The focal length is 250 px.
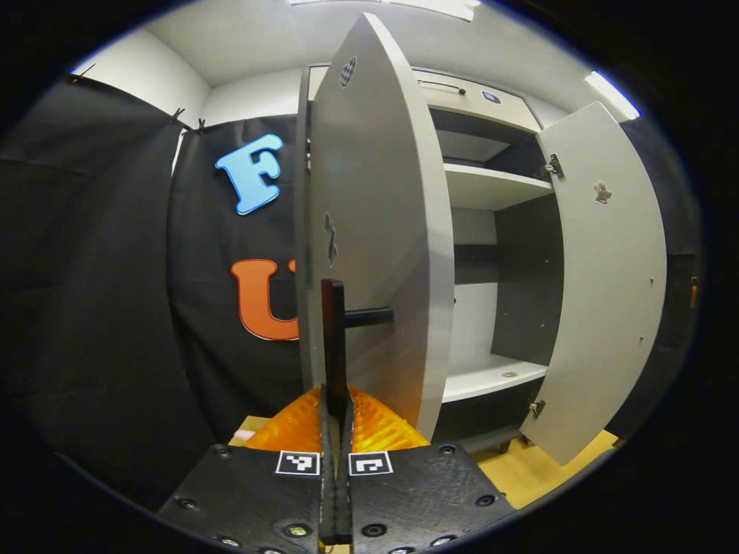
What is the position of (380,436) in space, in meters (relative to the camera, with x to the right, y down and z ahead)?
(0.007, 0.076, 0.084)

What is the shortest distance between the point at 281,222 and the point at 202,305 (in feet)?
1.38

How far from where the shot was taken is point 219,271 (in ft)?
2.29

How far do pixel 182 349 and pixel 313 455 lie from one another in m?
0.91

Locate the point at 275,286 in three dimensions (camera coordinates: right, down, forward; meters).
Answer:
(-0.295, 0.034, 0.739)

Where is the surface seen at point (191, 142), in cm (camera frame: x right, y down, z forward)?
(-67.4, -61.6, 63.8)

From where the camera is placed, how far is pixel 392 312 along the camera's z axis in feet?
0.47

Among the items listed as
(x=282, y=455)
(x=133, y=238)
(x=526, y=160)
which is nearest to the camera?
(x=282, y=455)

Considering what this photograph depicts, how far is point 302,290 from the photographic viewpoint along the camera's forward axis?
0.29 meters

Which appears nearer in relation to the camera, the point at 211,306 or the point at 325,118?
the point at 325,118

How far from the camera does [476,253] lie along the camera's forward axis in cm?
60.5

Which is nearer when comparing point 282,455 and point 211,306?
point 282,455

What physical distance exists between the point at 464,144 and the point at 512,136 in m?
0.12

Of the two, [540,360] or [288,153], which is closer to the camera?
[540,360]

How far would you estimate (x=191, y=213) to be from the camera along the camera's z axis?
2.180ft

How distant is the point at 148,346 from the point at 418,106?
3.005ft

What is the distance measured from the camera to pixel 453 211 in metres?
0.59

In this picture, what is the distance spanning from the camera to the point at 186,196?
0.66m

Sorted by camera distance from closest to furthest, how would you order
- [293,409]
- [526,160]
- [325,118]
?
[293,409] → [325,118] → [526,160]

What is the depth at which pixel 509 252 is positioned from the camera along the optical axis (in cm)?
55.5

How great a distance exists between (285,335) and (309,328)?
518 mm

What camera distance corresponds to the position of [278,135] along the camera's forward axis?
0.72 m

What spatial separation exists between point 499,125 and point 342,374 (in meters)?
0.54
